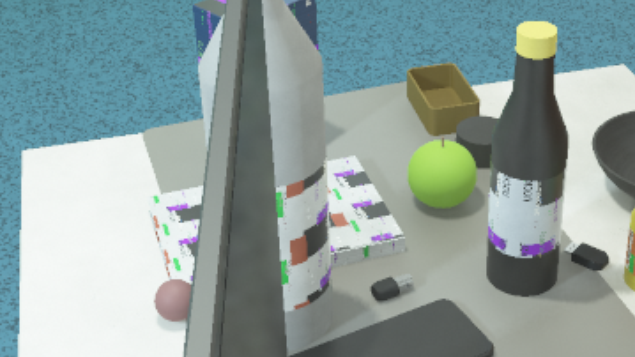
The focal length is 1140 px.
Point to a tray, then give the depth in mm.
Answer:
(441, 92), 1222 mm

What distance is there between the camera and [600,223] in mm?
1019

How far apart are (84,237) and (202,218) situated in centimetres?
71.8

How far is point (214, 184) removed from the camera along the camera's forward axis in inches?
14.00

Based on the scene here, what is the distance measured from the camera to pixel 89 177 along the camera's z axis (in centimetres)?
111.8

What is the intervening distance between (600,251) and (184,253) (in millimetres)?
356

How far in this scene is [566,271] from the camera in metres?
0.965

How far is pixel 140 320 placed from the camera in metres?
0.938

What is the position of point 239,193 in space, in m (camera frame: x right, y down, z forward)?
(-0.027, 0.005, 0.394)

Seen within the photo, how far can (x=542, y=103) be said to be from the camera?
0.854 m

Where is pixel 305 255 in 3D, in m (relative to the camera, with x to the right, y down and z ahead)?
(-0.009, 0.057, 0.856)

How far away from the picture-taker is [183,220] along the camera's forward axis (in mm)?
1024

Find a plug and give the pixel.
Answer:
(391,287)

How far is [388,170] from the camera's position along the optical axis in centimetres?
110.5
